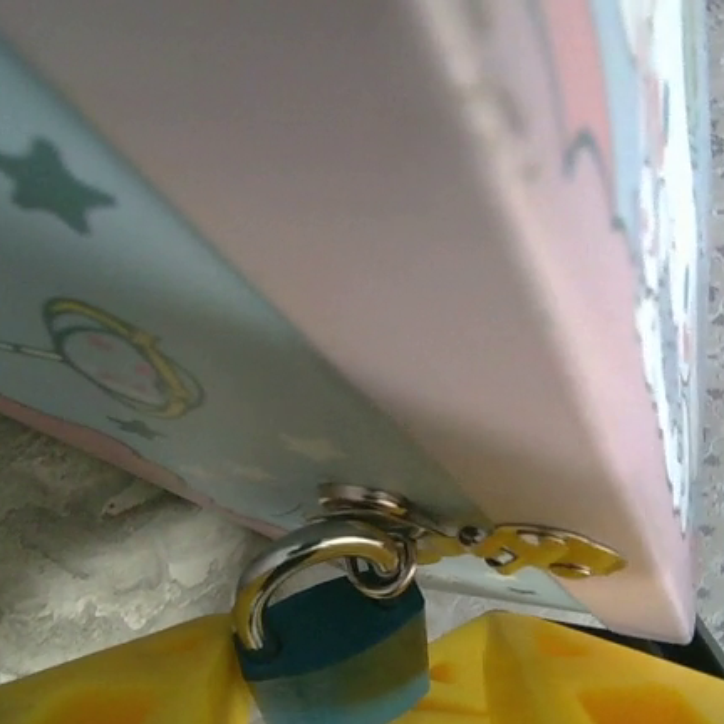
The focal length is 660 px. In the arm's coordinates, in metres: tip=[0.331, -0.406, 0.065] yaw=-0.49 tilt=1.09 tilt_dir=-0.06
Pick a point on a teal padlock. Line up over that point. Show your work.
Teal padlock: pixel (329, 662)
Spot straight below the gripper: (367, 650)
Gap right in the picture ≈ -0.012 m
Gap up in the picture ≈ 0.004 m
Picture right, in the arm's axes = (cos(yaw), sin(yaw)) = (cos(-0.49), sin(-0.49)) = (0.882, -0.471)
Picture up, in the arm's axes = (-sin(yaw), cos(yaw)) = (0.471, 0.882)
Move = gap right × picture right + gap up × picture up = -0.012 × (0.882, -0.471) + 0.004 × (0.471, 0.882) = (-0.009, 0.009) m
Target = tip + move = (0.331, -0.406) + (-0.009, 0.009) = (0.322, -0.397) m
Distance to move = √((-0.009)² + 0.009²) = 0.013 m
Lined up to begin with (within 0.02 m)? 0.013 < 0.02, so yes
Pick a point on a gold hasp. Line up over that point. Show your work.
Gold hasp: pixel (537, 547)
Spot straight below the gripper: (367, 650)
Gap right in the picture ≈ 0.003 m
Gap up in the picture ≈ 0.018 m
Picture right, in the arm's axes = (cos(yaw), sin(yaw)) = (cos(-0.49), sin(-0.49)) = (0.882, -0.471)
Picture up, in the arm's axes = (-sin(yaw), cos(yaw)) = (0.471, 0.882)
Move = gap right × picture right + gap up × picture up = 0.003 × (0.882, -0.471) + 0.018 × (0.471, 0.882) = (0.011, 0.014) m
Target = tip + move = (0.331, -0.406) + (0.011, 0.014) = (0.342, -0.392) m
Distance to move = √(0.011² + 0.014²) = 0.018 m
Lined up to begin with (within 0.02 m)? 0.018 < 0.02, so yes
